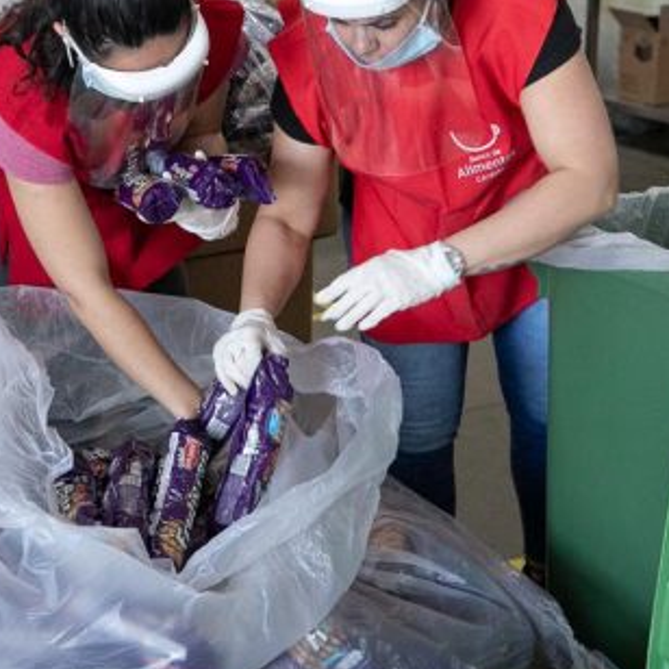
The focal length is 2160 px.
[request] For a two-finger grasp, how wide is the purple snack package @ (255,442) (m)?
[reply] Approximately 0.05m
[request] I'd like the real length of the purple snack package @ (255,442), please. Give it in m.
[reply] Approximately 0.20m
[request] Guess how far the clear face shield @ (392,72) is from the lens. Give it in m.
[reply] Approximately 2.54m
